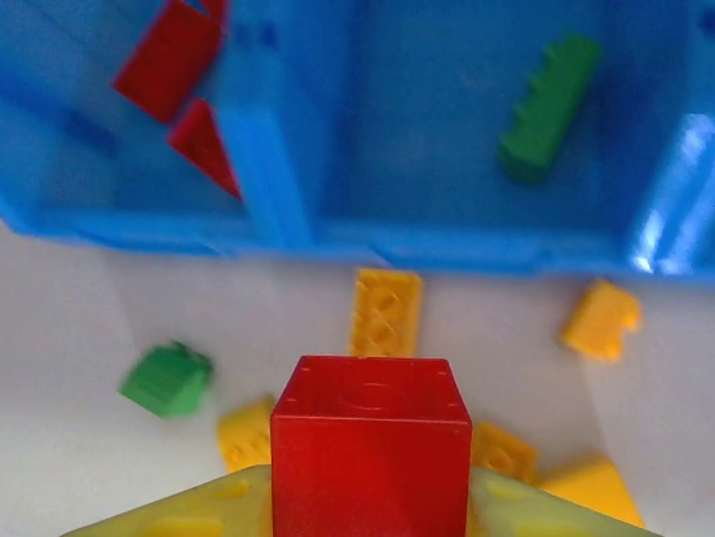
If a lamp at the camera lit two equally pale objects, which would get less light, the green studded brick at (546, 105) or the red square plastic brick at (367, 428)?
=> The green studded brick
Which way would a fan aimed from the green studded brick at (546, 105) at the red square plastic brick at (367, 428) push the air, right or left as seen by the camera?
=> Left
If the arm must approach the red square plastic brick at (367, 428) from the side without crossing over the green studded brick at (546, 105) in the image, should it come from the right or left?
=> Left
